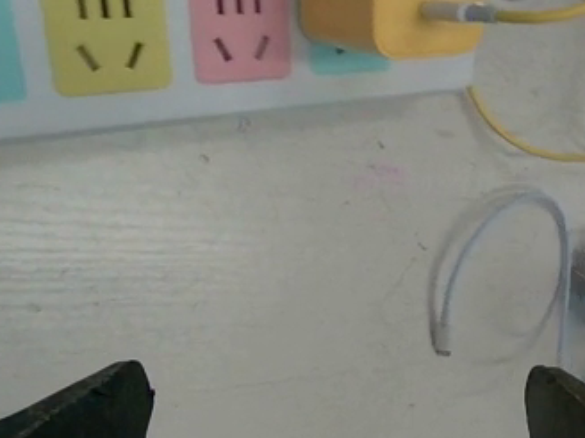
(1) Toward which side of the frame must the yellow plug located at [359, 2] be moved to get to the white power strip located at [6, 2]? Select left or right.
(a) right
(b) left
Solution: b
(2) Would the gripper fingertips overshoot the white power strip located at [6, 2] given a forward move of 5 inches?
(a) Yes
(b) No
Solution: a
